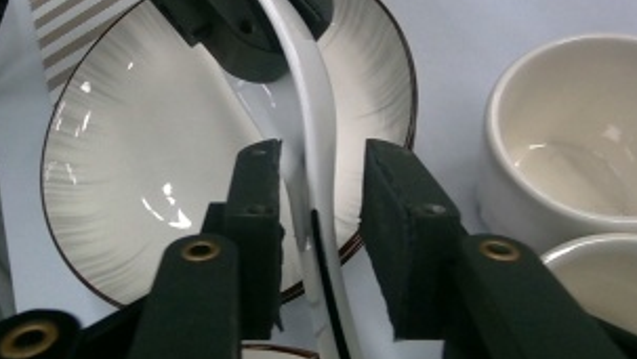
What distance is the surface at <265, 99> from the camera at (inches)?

Around 4.4 in.

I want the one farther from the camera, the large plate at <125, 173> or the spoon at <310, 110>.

The large plate.

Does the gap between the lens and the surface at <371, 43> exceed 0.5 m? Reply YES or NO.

NO.

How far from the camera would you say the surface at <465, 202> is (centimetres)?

Around 20.1 cm.

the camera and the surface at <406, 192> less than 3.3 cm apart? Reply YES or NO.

NO.

